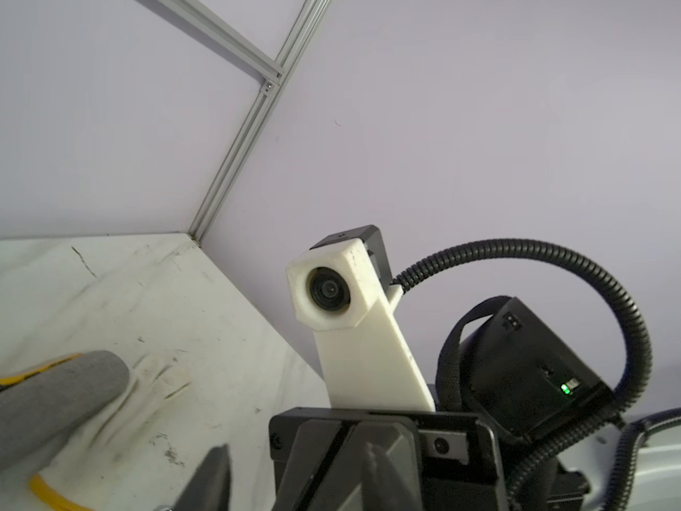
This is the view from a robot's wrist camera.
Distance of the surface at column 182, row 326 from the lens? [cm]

56.2

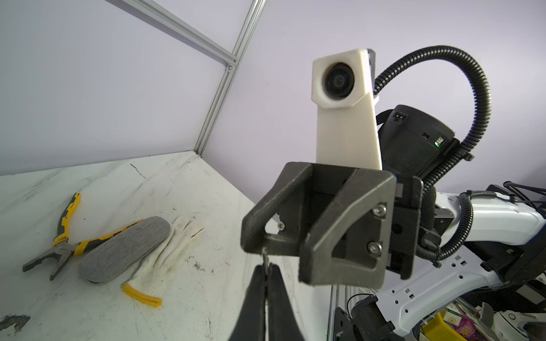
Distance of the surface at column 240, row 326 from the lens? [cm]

6.1

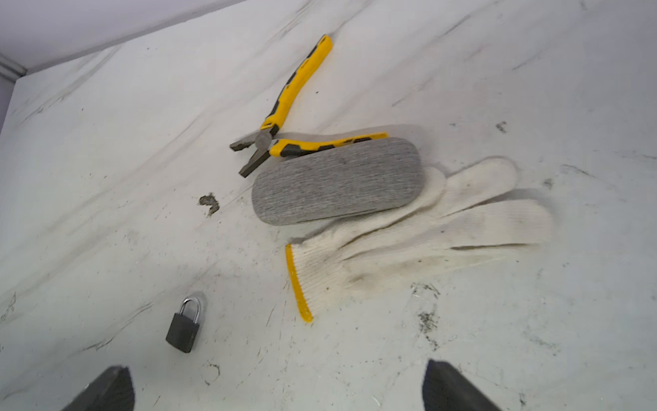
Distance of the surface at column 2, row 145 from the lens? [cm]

54.6

